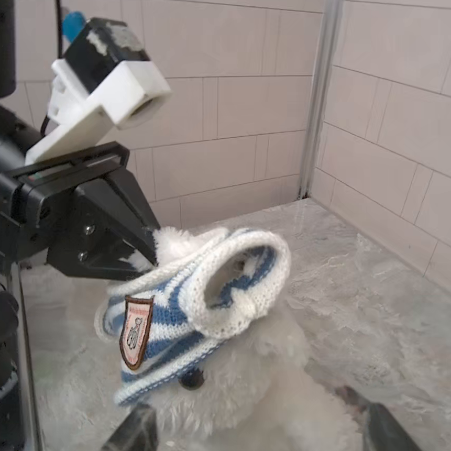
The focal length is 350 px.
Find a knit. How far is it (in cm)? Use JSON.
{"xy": [202, 312], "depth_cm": 15.2}
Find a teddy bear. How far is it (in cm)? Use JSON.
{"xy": [212, 348], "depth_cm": 17.3}
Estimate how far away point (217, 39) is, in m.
0.738
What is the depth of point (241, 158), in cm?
90.1
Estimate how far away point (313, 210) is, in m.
0.925
